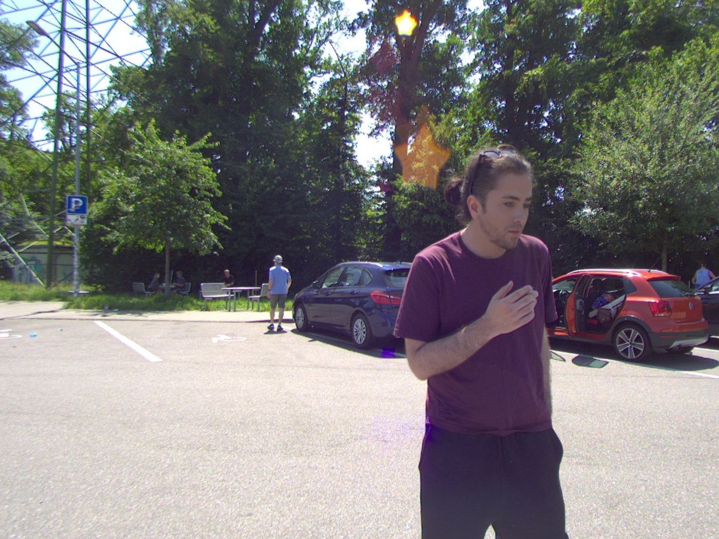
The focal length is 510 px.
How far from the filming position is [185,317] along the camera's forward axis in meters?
14.3

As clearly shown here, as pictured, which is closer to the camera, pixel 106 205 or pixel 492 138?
pixel 492 138

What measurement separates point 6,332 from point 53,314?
148 inches

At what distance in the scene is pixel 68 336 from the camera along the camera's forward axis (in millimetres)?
10755

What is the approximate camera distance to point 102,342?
32.6ft

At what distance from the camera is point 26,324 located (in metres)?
13.0

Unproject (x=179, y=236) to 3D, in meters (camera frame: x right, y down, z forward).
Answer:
(-6.23, -1.09, 17.93)

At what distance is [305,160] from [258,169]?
3257 millimetres

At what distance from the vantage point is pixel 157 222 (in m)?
17.9

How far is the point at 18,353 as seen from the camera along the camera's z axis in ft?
28.6

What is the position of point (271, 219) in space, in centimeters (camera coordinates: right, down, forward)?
(-463, -256, 2695)

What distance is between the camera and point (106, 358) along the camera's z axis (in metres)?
8.16

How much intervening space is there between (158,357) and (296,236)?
83.0 ft

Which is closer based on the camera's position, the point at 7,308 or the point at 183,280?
the point at 7,308

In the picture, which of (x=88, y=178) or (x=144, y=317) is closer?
(x=144, y=317)

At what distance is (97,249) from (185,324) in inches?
821

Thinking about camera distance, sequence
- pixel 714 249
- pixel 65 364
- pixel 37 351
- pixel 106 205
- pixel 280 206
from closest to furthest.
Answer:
pixel 65 364
pixel 37 351
pixel 714 249
pixel 280 206
pixel 106 205

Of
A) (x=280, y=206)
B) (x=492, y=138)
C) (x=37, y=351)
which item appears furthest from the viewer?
(x=280, y=206)

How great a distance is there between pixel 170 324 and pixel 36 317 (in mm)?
4411

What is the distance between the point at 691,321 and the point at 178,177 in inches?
670

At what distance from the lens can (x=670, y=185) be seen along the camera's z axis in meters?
16.0

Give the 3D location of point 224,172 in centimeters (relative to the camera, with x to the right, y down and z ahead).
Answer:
(-707, -494, 2708)

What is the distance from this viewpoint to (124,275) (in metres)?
31.9
